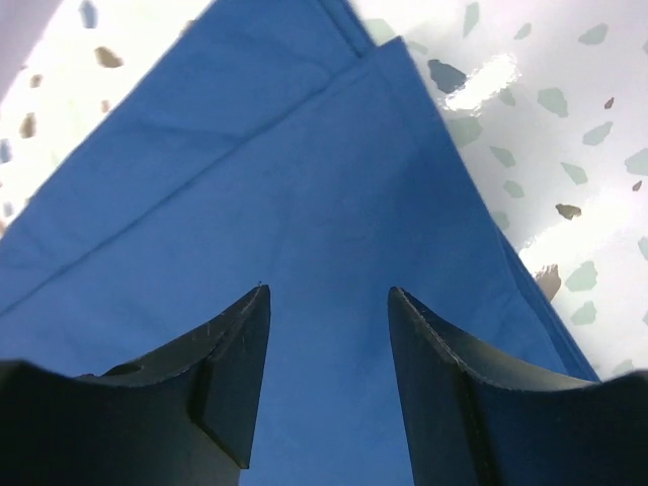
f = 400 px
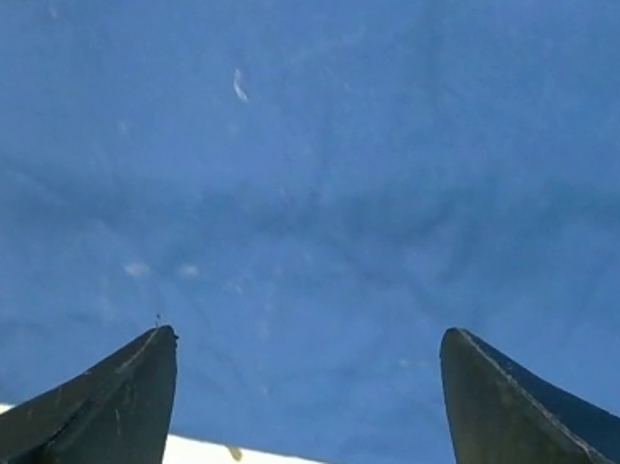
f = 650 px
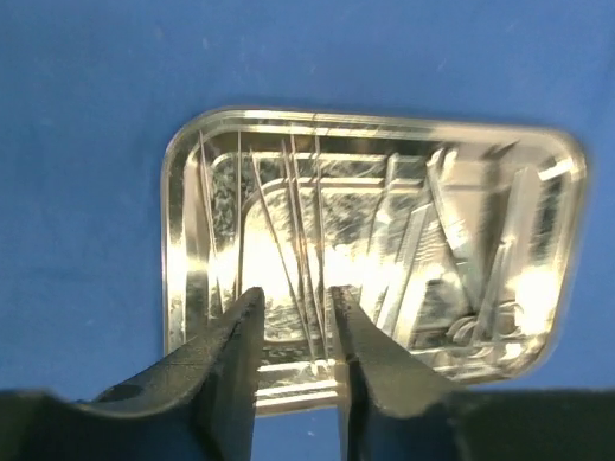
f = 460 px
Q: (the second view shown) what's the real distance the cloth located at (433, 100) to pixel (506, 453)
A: 22.7 cm.
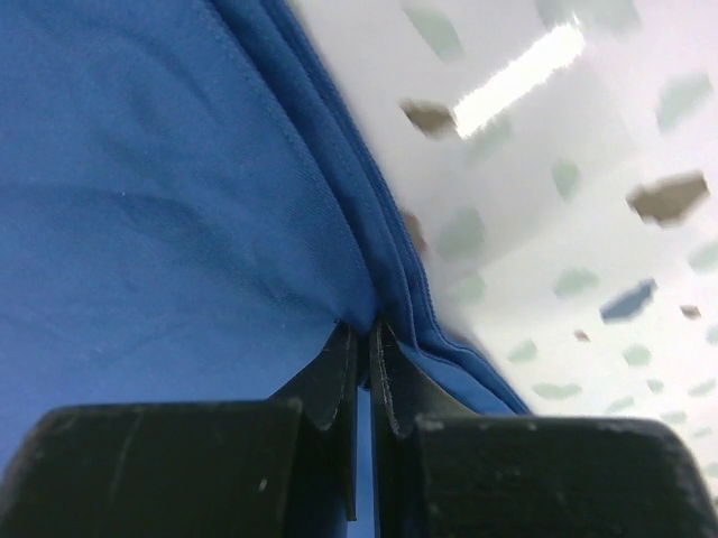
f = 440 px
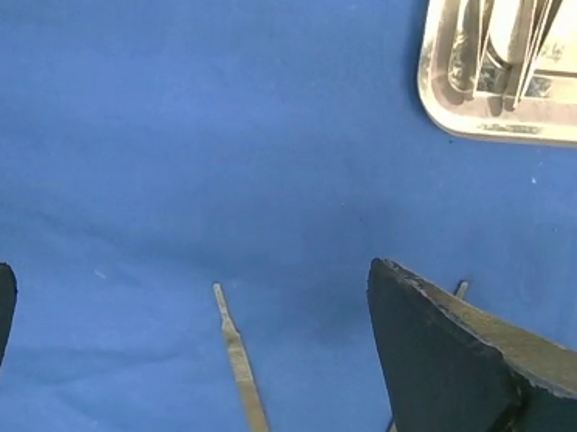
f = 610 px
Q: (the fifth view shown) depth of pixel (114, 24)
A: 27.8 cm.
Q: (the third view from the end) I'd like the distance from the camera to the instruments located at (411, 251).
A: 26.1 cm.
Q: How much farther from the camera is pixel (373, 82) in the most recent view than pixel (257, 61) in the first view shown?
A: 9.8 cm.
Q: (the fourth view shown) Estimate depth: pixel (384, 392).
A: 8.4 cm.
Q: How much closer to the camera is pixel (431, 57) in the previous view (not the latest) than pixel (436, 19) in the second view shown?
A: 19.2 cm.
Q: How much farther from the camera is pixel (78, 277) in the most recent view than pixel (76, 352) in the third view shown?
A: 8.9 cm.
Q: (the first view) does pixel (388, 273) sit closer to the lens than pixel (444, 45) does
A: No.
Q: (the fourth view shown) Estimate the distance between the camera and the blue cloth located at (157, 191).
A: 11.9 cm.
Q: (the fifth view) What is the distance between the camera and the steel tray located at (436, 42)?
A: 30.9 cm.
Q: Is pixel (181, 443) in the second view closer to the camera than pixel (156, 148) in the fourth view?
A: No.
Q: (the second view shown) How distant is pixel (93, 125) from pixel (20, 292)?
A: 16.1 cm.
